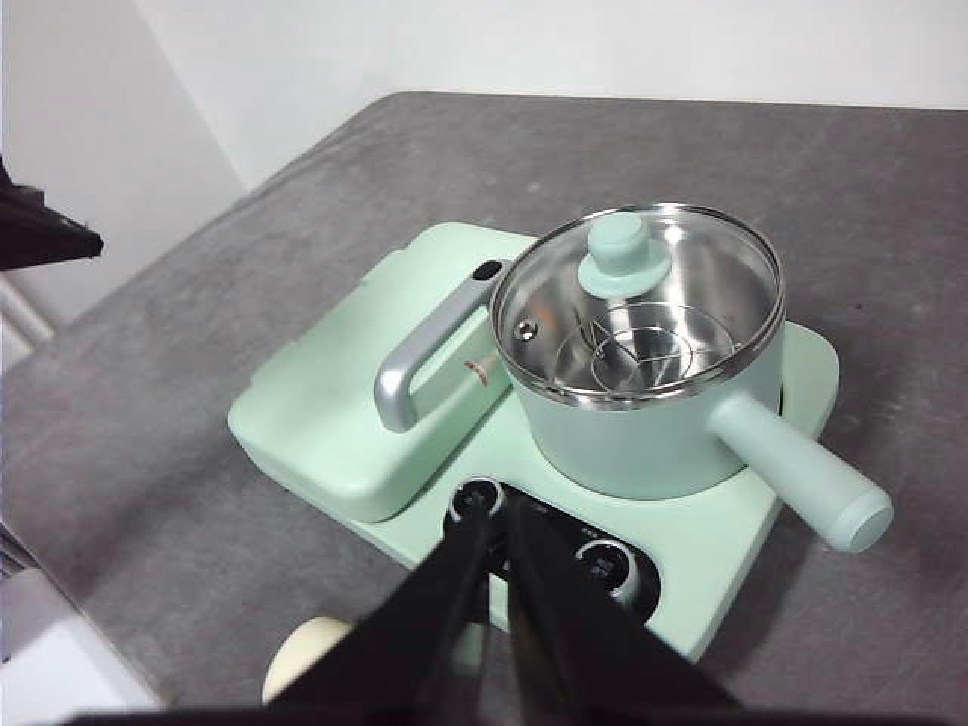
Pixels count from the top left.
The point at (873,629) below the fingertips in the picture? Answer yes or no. Yes
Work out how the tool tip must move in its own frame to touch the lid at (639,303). Right 7.5 cm / down 3.0 cm / forward 24.2 cm
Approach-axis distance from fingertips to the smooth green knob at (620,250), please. 22.5 cm
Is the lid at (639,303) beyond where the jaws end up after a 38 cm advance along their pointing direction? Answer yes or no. No
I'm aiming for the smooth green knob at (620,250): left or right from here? Right
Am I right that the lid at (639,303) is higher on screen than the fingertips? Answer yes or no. Yes
